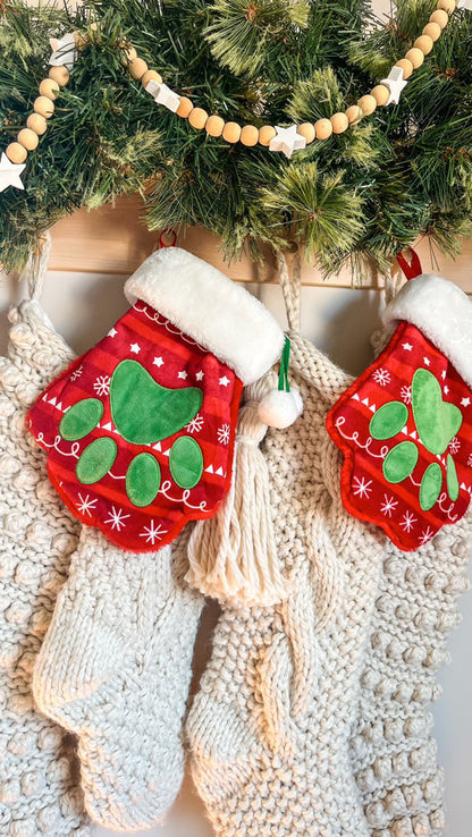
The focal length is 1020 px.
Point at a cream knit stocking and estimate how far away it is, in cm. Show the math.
Position in the image: (293, 648)
Edge pixels: (269, 835), (327, 362)
Size in the image = sqrt((327 - 269)**2 + (835 - 362)**2) = 477 px
True size ~ 44.9 cm
Distance from the camera = focal length * true size / size in the image = 1020 * 44.9 / 477 = 96.0 cm
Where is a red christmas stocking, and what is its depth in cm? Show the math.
Position in the image: (156, 403)
Edge pixels: (97, 525), (219, 273)
Size in the image = sqrt((219 - 97)**2 + (525 - 273)**2) = 280 px
True size ~ 25.7 cm
Distance from the camera = focal length * true size / size in the image = 1020 * 25.7 / 280 = 93.6 cm
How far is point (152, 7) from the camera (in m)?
0.902
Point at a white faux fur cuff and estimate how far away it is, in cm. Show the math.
Position in the image: (209, 310)
Edge pixels: (143, 262), (277, 358)
Size in the image = sqrt((277 - 143)**2 + (358 - 262)**2) = 165 px
True size ~ 15.2 cm
Distance from the camera = focal length * true size / size in the image = 1020 * 15.2 / 165 = 94.0 cm
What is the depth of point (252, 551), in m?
0.945
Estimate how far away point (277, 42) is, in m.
0.889
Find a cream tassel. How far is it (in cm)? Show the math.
Position in the image: (241, 531)
Edge pixels: (234, 603), (252, 402)
Size in the image = sqrt((252 - 234)**2 + (603 - 402)**2) = 202 px
True size ~ 19.0 cm
Distance from the camera = focal length * true size / size in the image = 1020 * 19.0 / 202 = 95.9 cm
